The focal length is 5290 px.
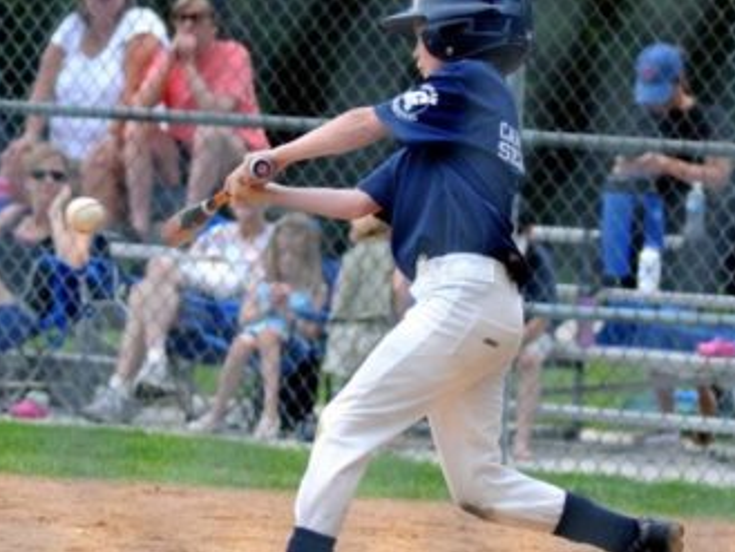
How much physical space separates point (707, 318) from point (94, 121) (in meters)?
3.78

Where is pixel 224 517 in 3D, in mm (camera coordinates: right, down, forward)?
(-397, 670, 14707)

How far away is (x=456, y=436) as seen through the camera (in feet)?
37.7

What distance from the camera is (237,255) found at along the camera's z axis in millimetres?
19599

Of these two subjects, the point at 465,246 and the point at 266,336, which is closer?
the point at 465,246

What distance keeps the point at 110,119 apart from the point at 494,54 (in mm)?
7128

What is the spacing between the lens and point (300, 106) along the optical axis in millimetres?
21321

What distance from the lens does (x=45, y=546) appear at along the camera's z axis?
13.2 m

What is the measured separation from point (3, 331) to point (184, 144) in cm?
99

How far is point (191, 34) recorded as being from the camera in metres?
18.4

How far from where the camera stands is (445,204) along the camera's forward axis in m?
11.2

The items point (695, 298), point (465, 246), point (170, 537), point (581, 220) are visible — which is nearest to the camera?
point (465, 246)

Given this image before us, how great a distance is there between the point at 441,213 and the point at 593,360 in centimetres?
723

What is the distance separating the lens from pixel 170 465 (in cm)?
1728

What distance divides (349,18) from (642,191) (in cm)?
288

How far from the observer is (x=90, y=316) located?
65.6 ft

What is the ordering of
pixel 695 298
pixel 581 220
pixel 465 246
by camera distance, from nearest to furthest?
pixel 465 246, pixel 695 298, pixel 581 220

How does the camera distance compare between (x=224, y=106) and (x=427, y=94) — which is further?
(x=224, y=106)

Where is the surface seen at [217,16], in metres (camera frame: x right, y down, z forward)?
(-0.55, -0.95, 19.32)

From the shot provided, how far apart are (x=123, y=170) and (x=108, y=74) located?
0.55m

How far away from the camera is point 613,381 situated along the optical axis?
20960 mm

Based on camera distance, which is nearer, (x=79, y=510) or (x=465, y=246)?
(x=465, y=246)

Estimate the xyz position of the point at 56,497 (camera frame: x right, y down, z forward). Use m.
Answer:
(-0.90, 0.64, 15.32)
